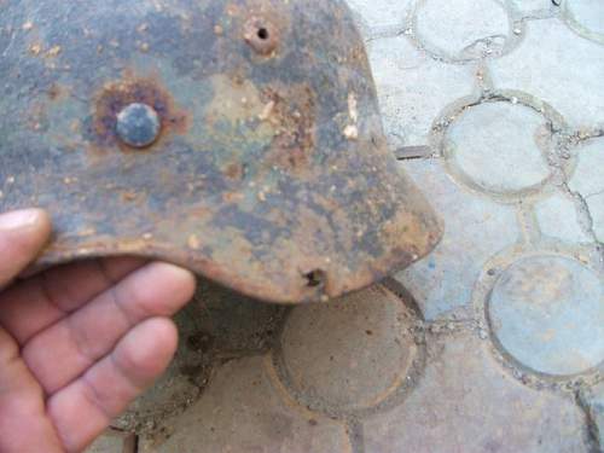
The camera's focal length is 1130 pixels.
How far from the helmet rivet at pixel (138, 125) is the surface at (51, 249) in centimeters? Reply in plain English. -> Around 4.7 cm, point to point.
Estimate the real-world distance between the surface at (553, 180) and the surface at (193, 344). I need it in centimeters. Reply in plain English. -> Around 16.6 cm.
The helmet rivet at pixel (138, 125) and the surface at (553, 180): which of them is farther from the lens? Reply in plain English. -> The surface at (553, 180) is the farther one.
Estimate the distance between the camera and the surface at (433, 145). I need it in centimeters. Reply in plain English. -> I'd say 49.4 cm.
